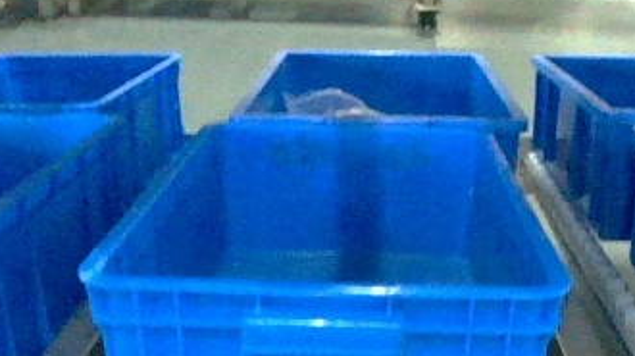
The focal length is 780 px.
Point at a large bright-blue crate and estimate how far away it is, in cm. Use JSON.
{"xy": [376, 260], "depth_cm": 91.1}
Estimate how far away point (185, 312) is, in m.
0.49
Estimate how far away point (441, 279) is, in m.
0.88
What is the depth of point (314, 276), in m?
0.88
